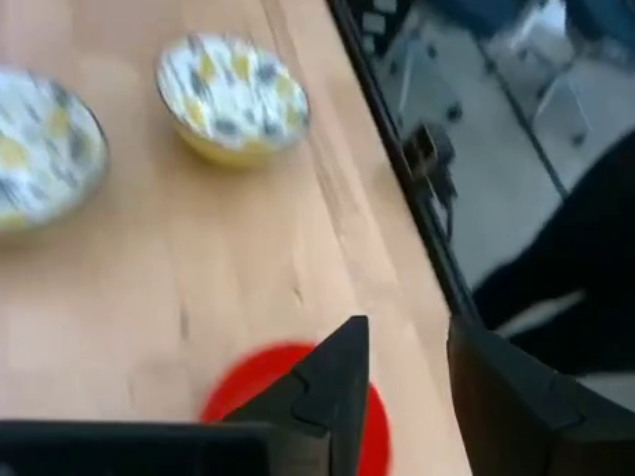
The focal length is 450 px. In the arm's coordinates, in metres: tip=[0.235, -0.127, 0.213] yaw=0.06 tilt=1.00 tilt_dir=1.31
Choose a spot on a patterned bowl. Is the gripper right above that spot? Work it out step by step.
Patterned bowl: at (11, 145)
Going straight down, the gripper lands at: (217, 459)
Error right in the image: about -0.176 m
Error up in the image: about 0.184 m
Image right, in the arm's axes = (cos(yaw), sin(yaw)) = (cos(0.06), sin(0.06)) = (0.998, 0.060)
Image up, in the arm's axes = (-sin(yaw), cos(yaw)) = (-0.060, 0.998)
Move = error right * image right + error up * image up = -0.176 * (0.998, 0.060) + 0.184 * (-0.060, 0.998) = (-0.187, 0.173) m
Target = tip + move = (0.235, -0.127) + (-0.187, 0.173) = (0.048, 0.046) m
Distance to move = sqrt((-0.187)^2 + 0.173^2) = 0.255 m
Lined up (within 0.02 m)? 0.255 >= 0.02, so no
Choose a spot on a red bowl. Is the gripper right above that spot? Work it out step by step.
Red bowl: at (259, 370)
Going straight down, the gripper lands at: (217, 459)
Error right in the image: about 0.016 m
Error up in the image: about 0.056 m
Image right, in the arm's axes = (cos(yaw), sin(yaw)) = (cos(0.06), sin(0.06)) = (0.998, 0.060)
Image up, in the arm's axes = (-sin(yaw), cos(yaw)) = (-0.060, 0.998)
Move = error right * image right + error up * image up = 0.016 * (0.998, 0.060) + 0.056 * (-0.060, 0.998) = (0.013, 0.057) m
Target = tip + move = (0.235, -0.127) + (0.013, 0.057) = (0.248, -0.070) m
Distance to move = sqrt(0.013^2 + 0.057^2) = 0.058 m
Lined up (within 0.02 m)? 0.058 >= 0.02, so no
